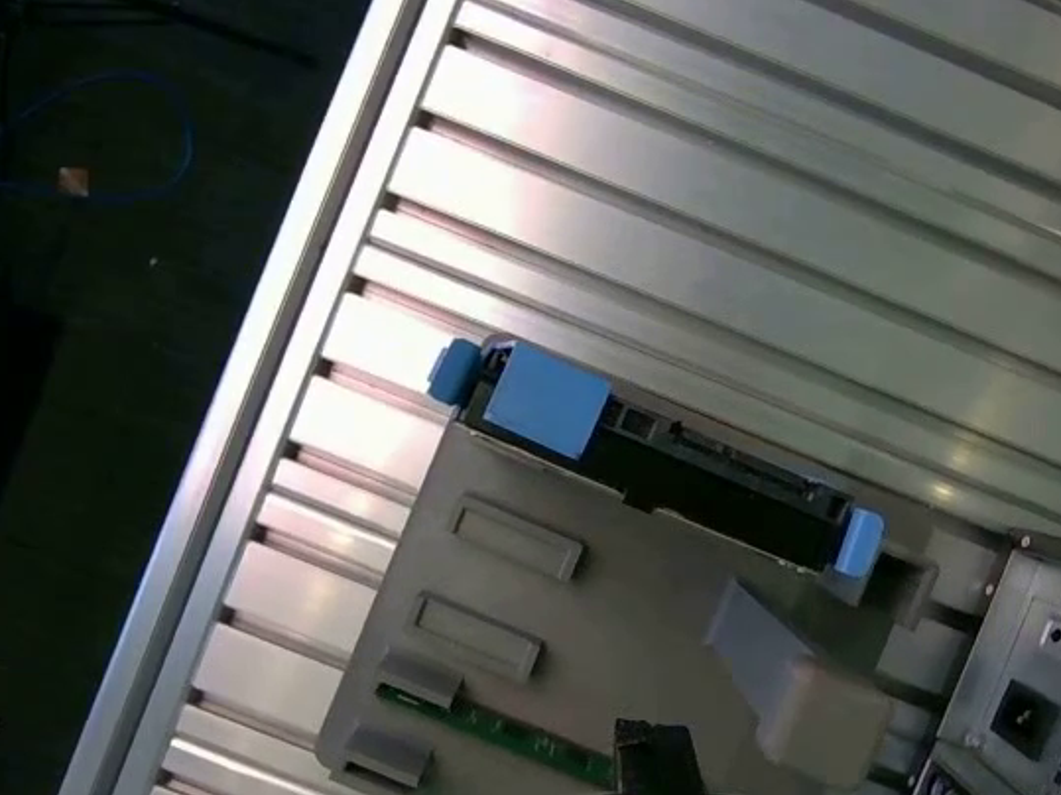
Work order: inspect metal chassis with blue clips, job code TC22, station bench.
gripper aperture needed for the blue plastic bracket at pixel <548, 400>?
26 millimeters
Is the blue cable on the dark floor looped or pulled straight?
The blue cable is curved into a loop.
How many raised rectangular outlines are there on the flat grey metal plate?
There are two raised rectangular outlines on the plate.
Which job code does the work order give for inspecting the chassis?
The job code is TC22.
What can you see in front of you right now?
I see a grey metal computer-like chassis with blue plastic parts and a green circuit board, resting on a slotted silver metal surface beside a dark floor.
